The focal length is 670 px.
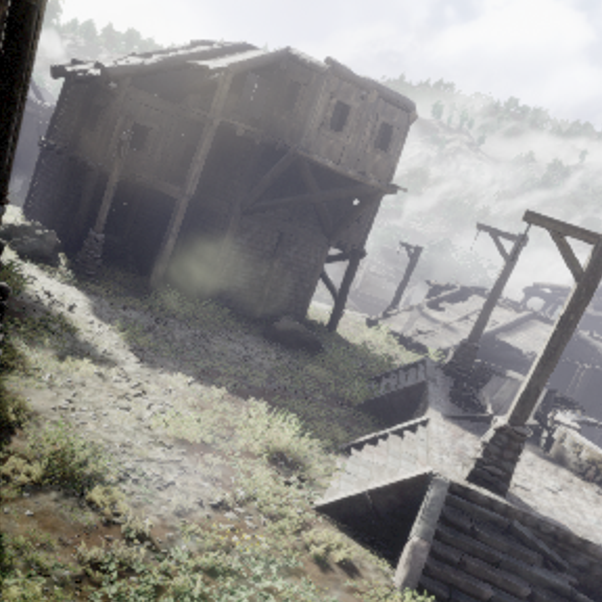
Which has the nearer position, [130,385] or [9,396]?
[9,396]

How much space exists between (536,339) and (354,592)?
26.3 meters

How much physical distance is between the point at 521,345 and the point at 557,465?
17.9 metres

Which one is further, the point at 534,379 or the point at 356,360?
the point at 356,360

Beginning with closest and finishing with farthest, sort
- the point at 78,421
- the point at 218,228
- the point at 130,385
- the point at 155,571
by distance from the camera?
the point at 155,571
the point at 78,421
the point at 130,385
the point at 218,228

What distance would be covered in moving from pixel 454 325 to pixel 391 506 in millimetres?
24547

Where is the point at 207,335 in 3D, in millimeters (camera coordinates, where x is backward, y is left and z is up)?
(-21835, 3173, -1176)

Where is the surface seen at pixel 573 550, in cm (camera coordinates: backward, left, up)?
(-1164, -443, -420)

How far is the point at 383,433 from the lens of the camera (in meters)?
15.7

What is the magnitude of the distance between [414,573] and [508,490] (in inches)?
121

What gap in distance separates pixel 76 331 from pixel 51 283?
383 cm

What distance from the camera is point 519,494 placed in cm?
1293

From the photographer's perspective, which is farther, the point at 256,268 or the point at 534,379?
the point at 256,268

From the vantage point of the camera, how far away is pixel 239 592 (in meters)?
8.77

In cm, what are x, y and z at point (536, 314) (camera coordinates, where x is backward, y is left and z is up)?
(-3620, -1151, -87)

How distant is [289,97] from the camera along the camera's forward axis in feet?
81.4

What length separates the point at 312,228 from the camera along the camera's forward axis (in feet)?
92.2

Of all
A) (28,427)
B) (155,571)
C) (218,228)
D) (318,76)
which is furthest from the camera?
(218,228)

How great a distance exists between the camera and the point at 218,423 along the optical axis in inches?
577

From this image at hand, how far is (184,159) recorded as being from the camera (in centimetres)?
2866

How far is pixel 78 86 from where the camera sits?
26.4m

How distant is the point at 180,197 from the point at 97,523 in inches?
654

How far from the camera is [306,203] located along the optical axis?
85.8 ft
